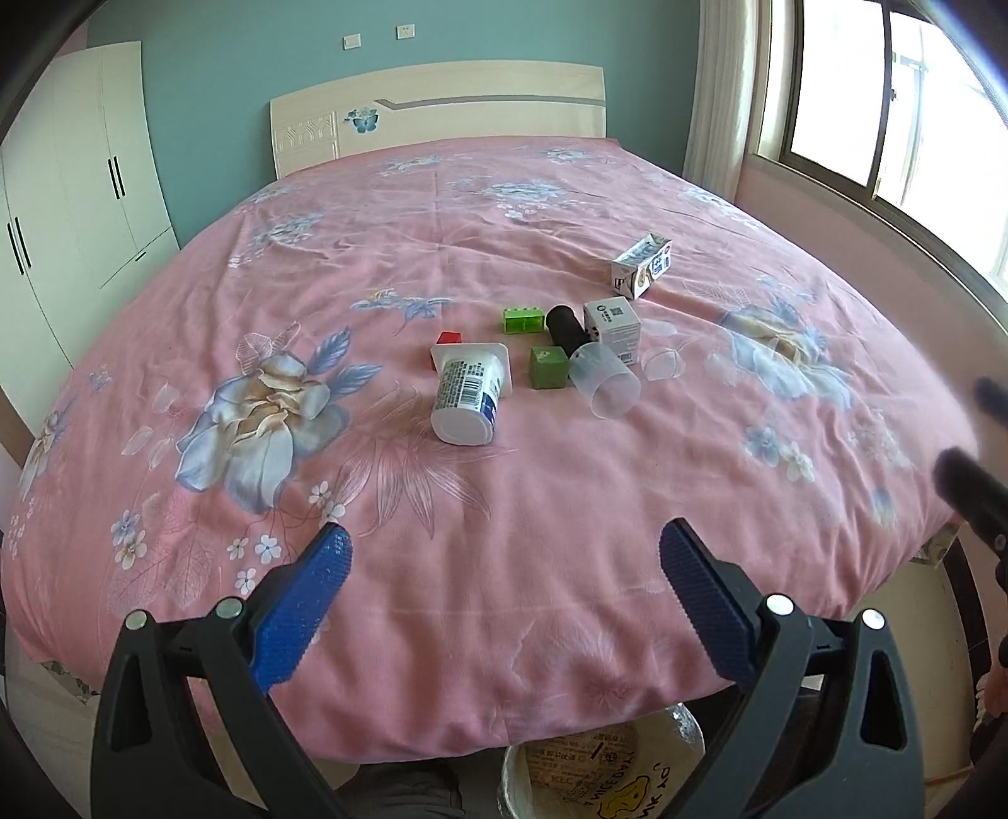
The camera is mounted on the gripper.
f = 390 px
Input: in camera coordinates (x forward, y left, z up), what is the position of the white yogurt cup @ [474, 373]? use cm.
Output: (28.6, 2.6, 3.4)
